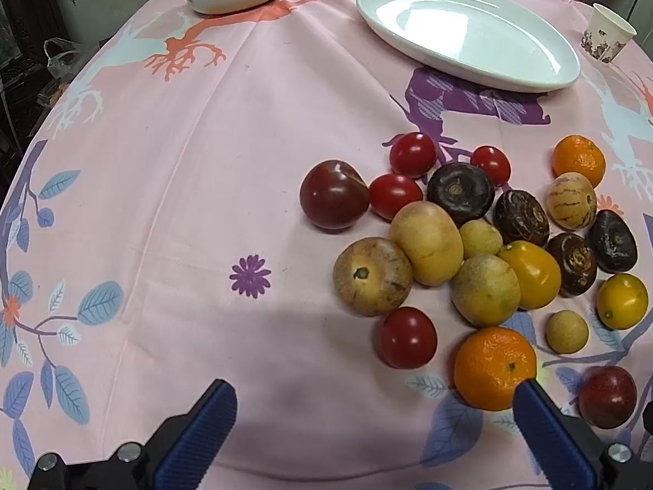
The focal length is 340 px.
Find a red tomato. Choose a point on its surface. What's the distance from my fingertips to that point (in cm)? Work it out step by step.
Where the fingertips would meet: at (372, 373), depth ≈ 13.1 cm
Red tomato: at (411, 156), depth ≈ 20.5 cm
Ahead = object depth - fingertip depth = 20.5 - 13.1 = 7.4 cm
Right of the fingertips ≈ 2.5 cm
Down from the fingertips ≈ -11.7 cm
Straight-line distance = sqrt(ahead^2 + right^2 + down^2) = sqrt(7.4^2 + 2.5^2 + (-11.7)^2) = 14.1 cm
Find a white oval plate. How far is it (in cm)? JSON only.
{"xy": [473, 35], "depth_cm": 29.8}
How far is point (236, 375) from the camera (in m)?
0.169
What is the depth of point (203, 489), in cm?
14.4
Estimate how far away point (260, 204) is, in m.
0.205
